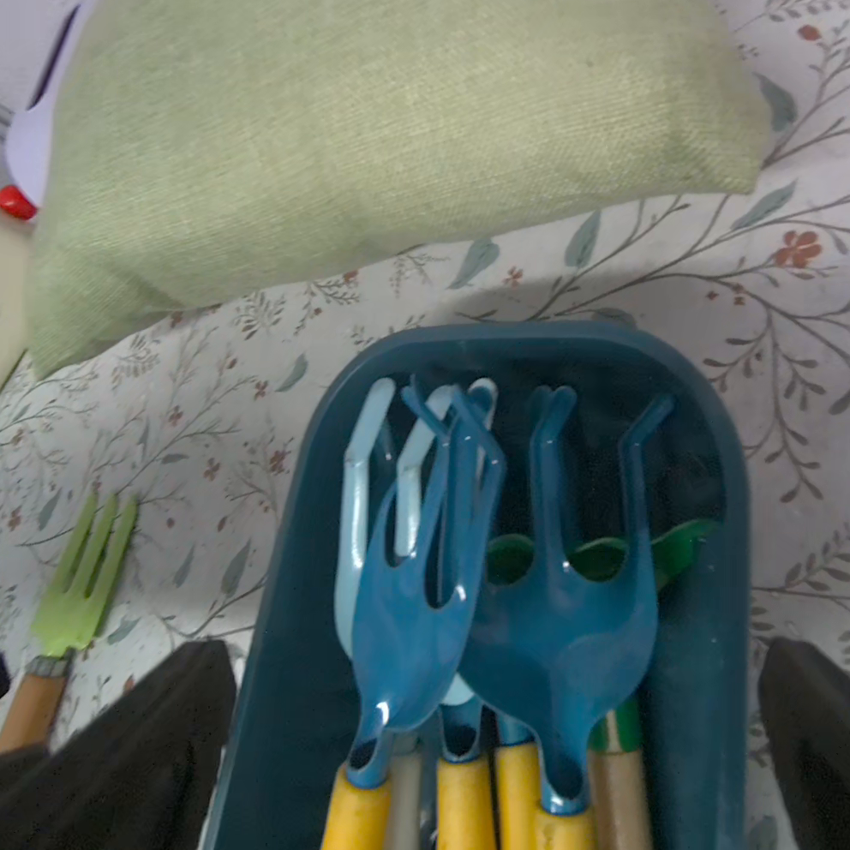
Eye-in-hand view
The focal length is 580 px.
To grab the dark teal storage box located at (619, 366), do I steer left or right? right
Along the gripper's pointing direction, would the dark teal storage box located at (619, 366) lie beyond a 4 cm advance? yes
